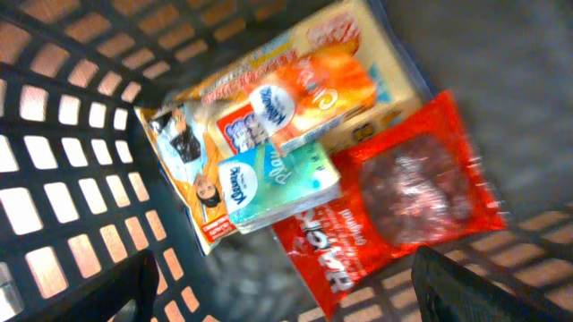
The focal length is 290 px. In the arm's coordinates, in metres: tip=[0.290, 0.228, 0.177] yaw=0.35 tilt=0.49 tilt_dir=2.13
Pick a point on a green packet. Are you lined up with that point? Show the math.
Green packet: at (275, 186)
Going straight down, the gripper lands at: (301, 215)
Gap right in the picture ≈ -0.017 m
Gap up in the picture ≈ 0.020 m
Picture right, in the arm's axes = (cos(yaw), sin(yaw)) = (cos(0.35), sin(0.35)) = (0.939, 0.343)
Picture up, in the arm's axes = (-sin(yaw), cos(yaw)) = (-0.343, 0.939)
Move = gap right × picture right + gap up × picture up = -0.017 × (0.939, 0.343) + 0.020 × (-0.343, 0.939) = (-0.023, 0.013) m
Target = tip + move = (0.290, 0.228) + (-0.023, 0.013) = (0.267, 0.241) m
Length of the move = √((-0.023)² + 0.013²) = 0.026 m
Lined up (within 0.02 m)? 0.026 ≥ 0.02, so no
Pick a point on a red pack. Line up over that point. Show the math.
Red pack: at (416, 201)
Going straight down, the gripper lands at: (301, 215)
Gap right in the picture ≈ 0.083 m
Gap up in the picture ≈ 0.008 m
Picture right, in the arm's axes = (cos(yaw), sin(yaw)) = (cos(0.35), sin(0.35)) = (0.939, 0.343)
Picture up, in the arm's axes = (-sin(yaw), cos(yaw)) = (-0.343, 0.939)
Move = gap right × picture right + gap up × picture up = 0.083 × (0.939, 0.343) + 0.008 × (-0.343, 0.939) = (0.075, 0.036) m
Target = tip + move = (0.290, 0.228) + (0.075, 0.036) = (0.365, 0.264) m
Length of the move = √(0.075² + 0.036²) = 0.083 m
Lined up already (within 0.02 m)? 0.083 ≥ 0.02, so no
